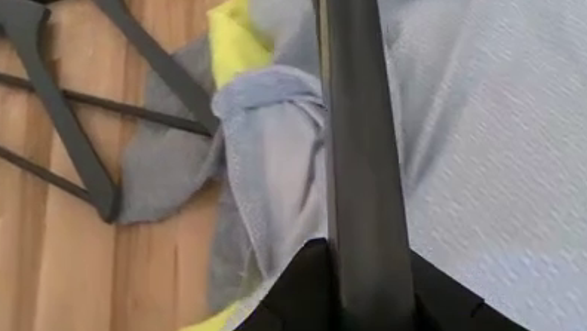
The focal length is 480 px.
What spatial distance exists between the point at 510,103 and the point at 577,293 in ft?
0.393

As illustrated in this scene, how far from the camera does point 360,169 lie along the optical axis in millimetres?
89

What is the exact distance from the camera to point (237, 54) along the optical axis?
41.9cm

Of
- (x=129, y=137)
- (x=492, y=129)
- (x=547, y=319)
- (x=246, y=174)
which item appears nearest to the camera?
(x=547, y=319)

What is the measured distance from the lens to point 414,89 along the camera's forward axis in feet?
1.060

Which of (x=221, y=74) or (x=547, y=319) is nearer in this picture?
(x=547, y=319)

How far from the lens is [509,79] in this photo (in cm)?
30.7

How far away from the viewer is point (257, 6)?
431mm

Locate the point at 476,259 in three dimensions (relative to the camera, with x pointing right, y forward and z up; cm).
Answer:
(9.9, 25.4, -5.0)

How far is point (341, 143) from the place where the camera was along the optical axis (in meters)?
0.093

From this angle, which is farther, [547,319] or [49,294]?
[49,294]

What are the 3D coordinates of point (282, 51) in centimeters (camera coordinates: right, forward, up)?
(-0.8, 35.7, 8.4)

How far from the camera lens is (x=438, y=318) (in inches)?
2.67

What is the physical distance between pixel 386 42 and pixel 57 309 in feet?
1.118

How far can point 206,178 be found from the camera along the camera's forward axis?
38.8 centimetres

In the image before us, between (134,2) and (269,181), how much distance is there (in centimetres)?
27.6

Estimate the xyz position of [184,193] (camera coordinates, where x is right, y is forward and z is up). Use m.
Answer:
(-0.089, 0.396, -0.023)

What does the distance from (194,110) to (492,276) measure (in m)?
0.282

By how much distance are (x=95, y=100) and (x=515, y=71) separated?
1.183ft

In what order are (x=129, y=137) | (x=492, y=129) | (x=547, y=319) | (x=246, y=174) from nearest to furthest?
(x=547, y=319)
(x=492, y=129)
(x=246, y=174)
(x=129, y=137)

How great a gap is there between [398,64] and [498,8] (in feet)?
0.275

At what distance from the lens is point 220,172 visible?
39.2 cm

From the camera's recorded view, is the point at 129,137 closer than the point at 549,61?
No
